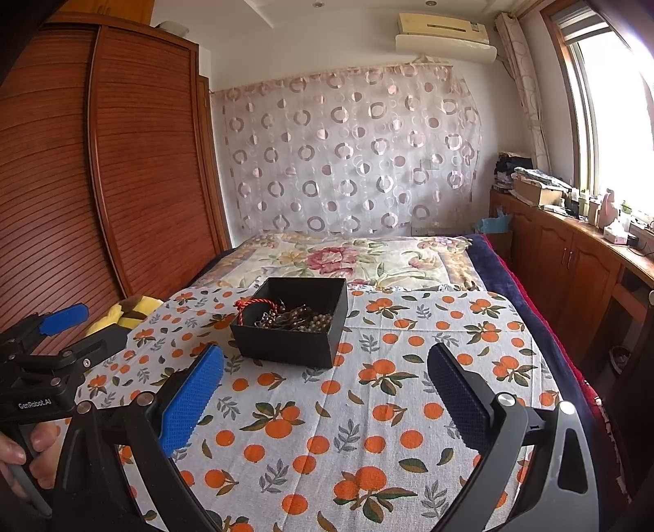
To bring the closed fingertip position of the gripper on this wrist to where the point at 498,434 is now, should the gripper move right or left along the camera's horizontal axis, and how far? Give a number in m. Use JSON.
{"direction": "right", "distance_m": 0.045}

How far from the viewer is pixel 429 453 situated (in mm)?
171

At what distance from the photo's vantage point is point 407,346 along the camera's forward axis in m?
0.30

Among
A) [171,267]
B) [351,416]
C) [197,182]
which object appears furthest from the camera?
[197,182]

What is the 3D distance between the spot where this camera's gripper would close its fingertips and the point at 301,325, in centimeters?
19.9

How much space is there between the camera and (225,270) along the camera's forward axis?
1.12 m

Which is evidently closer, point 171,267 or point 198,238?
point 171,267

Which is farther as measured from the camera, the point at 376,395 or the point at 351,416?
the point at 376,395

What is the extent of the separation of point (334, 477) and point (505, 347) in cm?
26.4

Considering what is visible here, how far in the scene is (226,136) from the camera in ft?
6.49

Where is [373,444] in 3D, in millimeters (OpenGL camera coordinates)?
(44, -154, -191)

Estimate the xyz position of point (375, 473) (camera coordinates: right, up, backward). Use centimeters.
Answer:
(4.2, -16.8, -16.4)

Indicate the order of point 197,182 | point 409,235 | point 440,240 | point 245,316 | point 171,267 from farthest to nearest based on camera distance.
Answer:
point 409,235 → point 440,240 → point 197,182 → point 171,267 → point 245,316

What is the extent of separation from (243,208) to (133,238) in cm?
157.1

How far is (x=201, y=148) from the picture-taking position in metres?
1.17

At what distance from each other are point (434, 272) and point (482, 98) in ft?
5.80

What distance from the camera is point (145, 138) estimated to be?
77.5 cm

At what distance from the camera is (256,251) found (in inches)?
53.83

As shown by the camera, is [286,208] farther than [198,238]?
Yes

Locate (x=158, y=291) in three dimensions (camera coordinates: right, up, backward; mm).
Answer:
(-750, -69, -949)

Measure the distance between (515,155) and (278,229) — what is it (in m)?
2.24

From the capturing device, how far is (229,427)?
0.707 ft

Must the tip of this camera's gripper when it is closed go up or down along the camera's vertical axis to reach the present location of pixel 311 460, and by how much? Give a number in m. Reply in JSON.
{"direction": "down", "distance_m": 0.129}

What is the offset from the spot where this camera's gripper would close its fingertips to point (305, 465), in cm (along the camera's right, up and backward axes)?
(-1.9, -13.2, -4.8)

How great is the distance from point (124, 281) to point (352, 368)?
3.108ft

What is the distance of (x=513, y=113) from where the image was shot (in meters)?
1.39

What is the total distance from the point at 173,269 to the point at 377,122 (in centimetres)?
182.0
